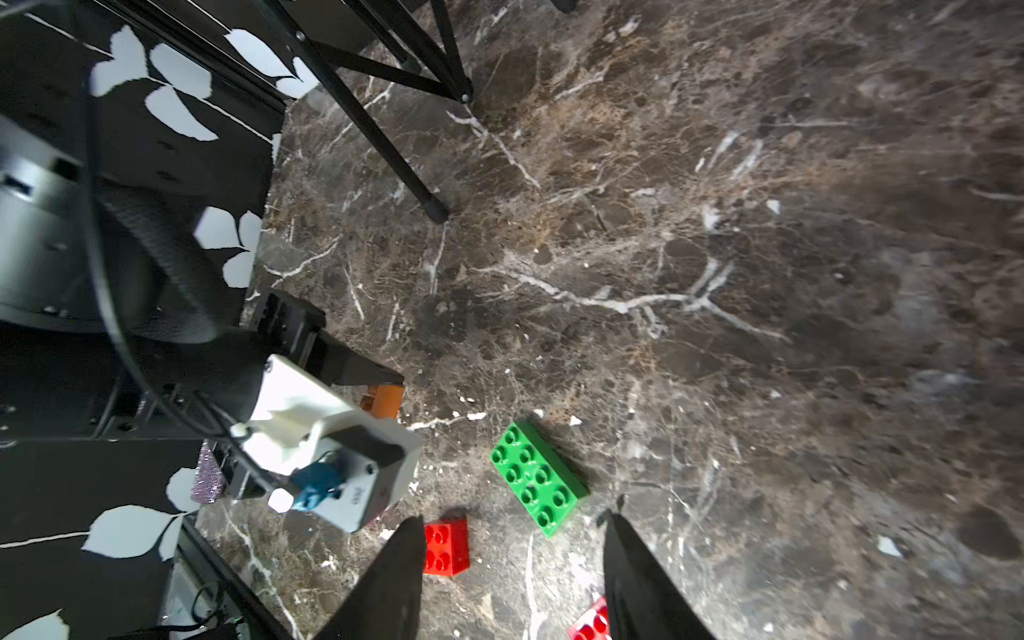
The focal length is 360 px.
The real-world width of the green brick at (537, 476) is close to 37mm.
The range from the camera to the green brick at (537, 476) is 229mm.
